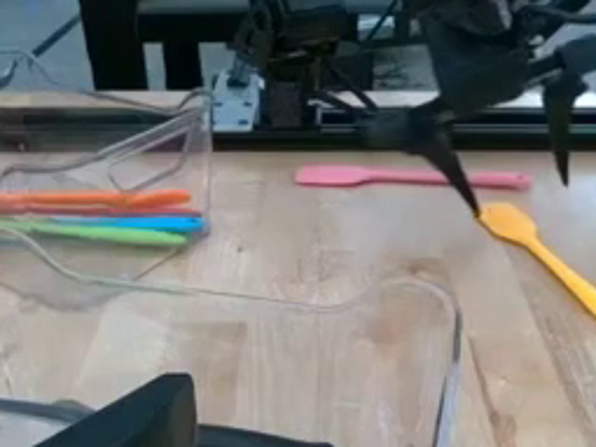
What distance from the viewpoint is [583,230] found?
577 mm

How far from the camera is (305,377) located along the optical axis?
0.43 m

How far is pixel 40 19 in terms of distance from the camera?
12.976 feet

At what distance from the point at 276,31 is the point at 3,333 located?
0.35 m

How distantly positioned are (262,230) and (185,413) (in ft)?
1.60

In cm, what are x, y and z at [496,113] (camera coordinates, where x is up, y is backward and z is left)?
(10.8, -74.1, -19.6)

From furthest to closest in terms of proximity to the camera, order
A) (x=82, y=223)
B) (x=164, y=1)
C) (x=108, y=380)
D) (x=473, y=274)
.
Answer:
(x=164, y=1) → (x=82, y=223) → (x=473, y=274) → (x=108, y=380)

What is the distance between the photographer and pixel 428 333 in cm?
46.5

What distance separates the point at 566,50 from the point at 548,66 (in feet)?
0.06

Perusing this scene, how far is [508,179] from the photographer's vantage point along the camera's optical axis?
2.131ft

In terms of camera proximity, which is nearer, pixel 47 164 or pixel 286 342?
pixel 286 342

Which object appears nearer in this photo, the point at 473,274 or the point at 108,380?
the point at 108,380

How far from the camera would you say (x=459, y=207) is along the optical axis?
615 millimetres

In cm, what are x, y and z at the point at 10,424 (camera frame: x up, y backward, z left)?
(-10.6, -40.4, 15.1)

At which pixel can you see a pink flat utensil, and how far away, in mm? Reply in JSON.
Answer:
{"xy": [375, 176], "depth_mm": 664}

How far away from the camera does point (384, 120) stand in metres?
0.56

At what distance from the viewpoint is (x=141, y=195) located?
0.58 meters

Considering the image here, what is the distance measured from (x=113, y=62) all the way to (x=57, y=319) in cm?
64.9
